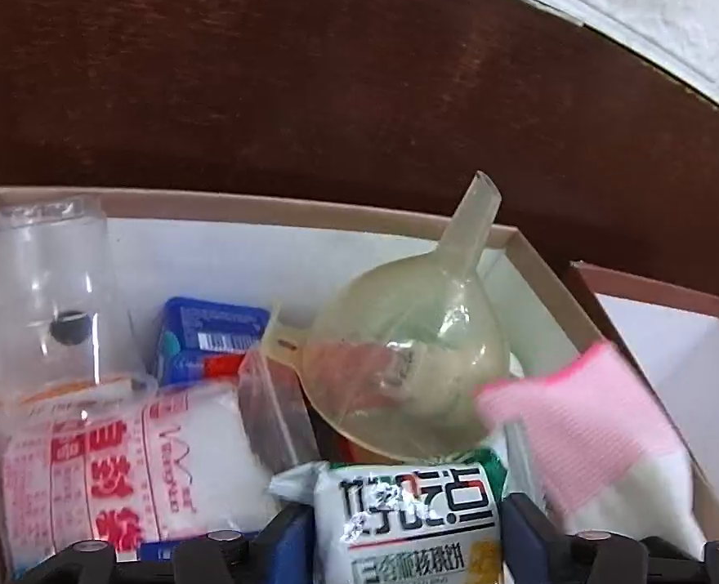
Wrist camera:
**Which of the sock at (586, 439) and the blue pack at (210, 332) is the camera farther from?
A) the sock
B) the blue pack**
B)

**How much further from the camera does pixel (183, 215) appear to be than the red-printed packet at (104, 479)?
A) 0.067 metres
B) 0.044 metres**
A)

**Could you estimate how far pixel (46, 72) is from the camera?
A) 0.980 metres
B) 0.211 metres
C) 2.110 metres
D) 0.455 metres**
B)

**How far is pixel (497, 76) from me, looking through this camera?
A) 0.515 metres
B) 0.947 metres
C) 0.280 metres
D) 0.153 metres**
C)

